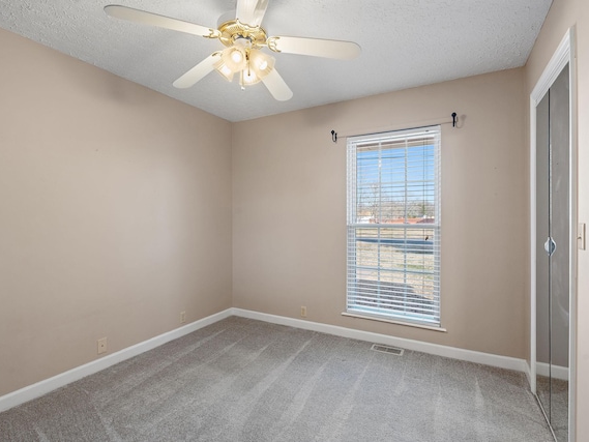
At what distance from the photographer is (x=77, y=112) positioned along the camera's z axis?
7.96 ft

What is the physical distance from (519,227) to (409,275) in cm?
103

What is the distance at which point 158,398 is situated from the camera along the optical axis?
2150 mm

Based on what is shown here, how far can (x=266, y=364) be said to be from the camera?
2.63 meters

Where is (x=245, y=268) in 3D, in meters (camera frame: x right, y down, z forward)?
(-0.65, 0.64, 3.93)

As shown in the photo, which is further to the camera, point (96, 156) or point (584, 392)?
point (96, 156)

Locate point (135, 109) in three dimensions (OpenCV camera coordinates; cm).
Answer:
(-154, -108, 285)

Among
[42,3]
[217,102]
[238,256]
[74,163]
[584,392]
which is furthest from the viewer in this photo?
[238,256]

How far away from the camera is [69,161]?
2.38 m

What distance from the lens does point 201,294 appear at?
140 inches

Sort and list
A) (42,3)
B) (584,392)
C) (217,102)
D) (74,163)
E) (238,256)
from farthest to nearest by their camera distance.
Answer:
(238,256) > (217,102) > (74,163) > (42,3) > (584,392)

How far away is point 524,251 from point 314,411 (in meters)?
2.16

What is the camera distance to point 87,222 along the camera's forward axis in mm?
2493

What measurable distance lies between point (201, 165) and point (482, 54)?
2992mm

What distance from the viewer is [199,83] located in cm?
283

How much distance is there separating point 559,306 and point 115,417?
2.84 meters

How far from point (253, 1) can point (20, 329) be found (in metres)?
2.63

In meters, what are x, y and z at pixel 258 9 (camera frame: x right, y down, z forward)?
(-0.18, -1.09, 1.50)

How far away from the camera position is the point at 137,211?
2.87 metres

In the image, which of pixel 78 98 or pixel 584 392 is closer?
pixel 584 392

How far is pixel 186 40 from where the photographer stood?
7.14 ft

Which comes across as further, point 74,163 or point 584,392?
point 74,163

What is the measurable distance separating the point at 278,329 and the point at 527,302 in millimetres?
2462
